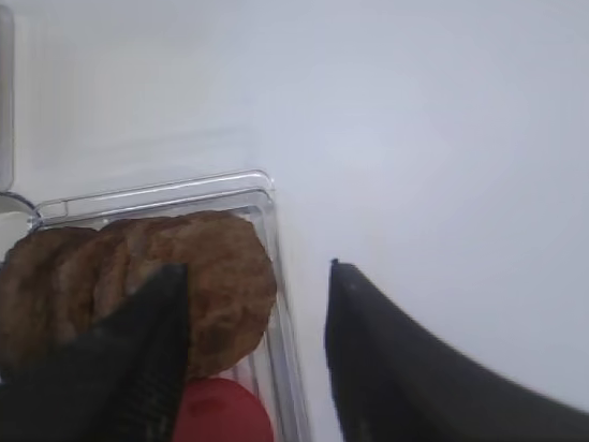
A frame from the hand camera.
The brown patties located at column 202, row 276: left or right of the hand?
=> Left
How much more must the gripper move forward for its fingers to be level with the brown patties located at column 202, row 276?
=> 5.8 inches
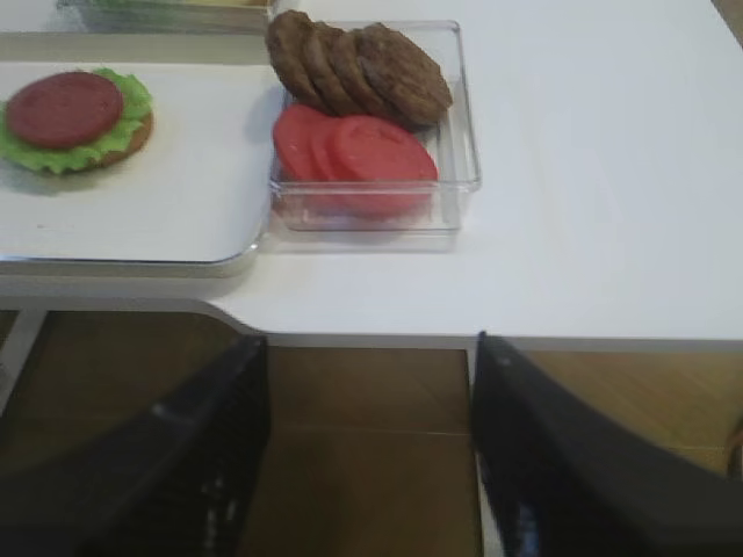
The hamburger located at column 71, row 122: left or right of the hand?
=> Left
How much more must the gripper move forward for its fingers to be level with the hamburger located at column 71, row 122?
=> 12.9 inches
